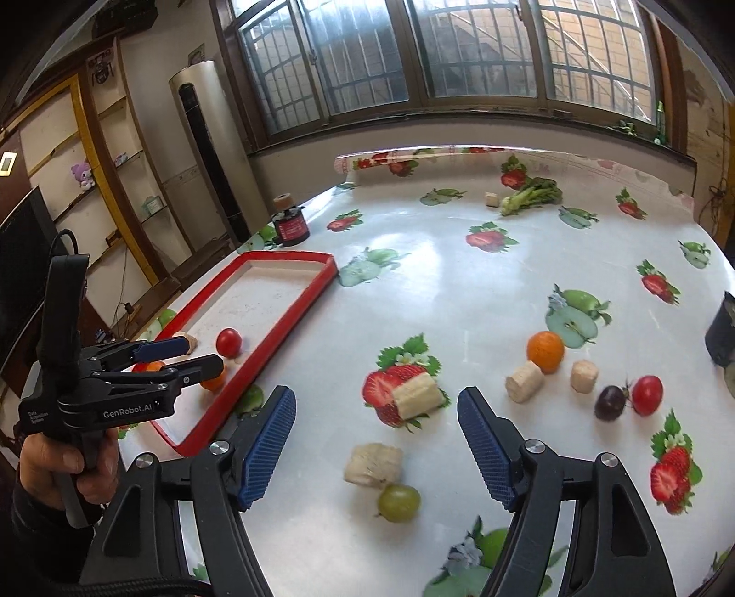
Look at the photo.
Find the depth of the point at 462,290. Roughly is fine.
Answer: roughly 30 centimetres
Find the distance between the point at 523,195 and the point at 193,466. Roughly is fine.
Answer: roughly 52 centimetres
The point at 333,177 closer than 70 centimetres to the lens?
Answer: no
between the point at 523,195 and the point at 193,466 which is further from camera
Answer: the point at 523,195
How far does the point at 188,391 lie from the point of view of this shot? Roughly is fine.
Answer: roughly 28 centimetres
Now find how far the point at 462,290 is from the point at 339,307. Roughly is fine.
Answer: roughly 14 centimetres
